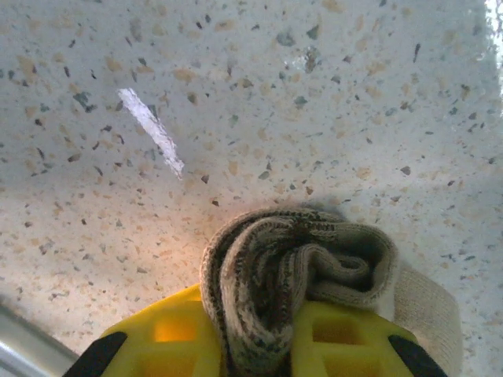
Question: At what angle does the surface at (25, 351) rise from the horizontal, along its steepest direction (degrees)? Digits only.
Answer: 0

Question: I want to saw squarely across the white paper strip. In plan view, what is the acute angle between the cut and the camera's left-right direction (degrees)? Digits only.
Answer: 32

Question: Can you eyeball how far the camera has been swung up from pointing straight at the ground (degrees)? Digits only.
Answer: 30

